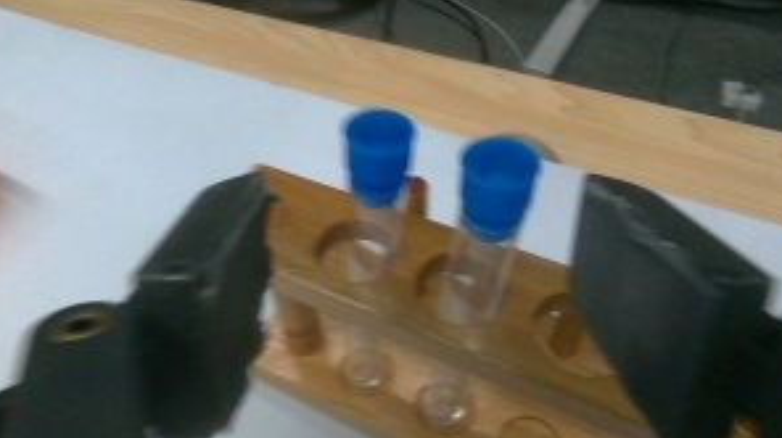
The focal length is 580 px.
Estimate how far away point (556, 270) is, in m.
0.144
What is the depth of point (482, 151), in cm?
12.1
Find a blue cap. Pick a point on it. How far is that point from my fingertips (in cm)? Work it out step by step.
Where the fingertips would meet: at (409, 220), depth ≈ 11.2 cm
Blue cap: at (379, 127), depth ≈ 12.9 cm
Forward = object depth - fingertip depth = 12.9 - 11.2 = 1.7 cm
Right of the fingertips ≈ -0.5 cm
Down from the fingertips ≈ -2.0 cm
Straight-line distance = √(forward² + right² + down²) = √(1.7² + (-0.5)² + (-2.0)²) = 2.7 cm
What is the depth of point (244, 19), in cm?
46.8
